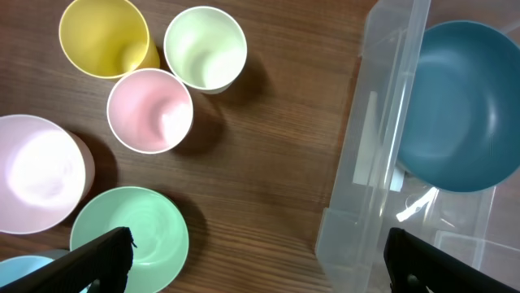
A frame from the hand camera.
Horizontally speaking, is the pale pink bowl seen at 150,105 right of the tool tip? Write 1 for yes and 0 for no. 0
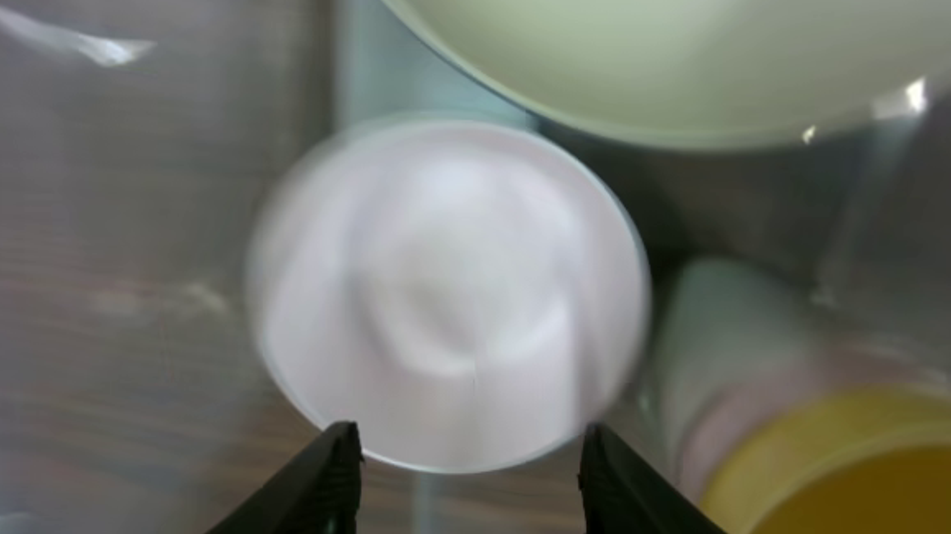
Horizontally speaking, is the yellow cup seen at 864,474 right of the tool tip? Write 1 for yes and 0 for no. 1
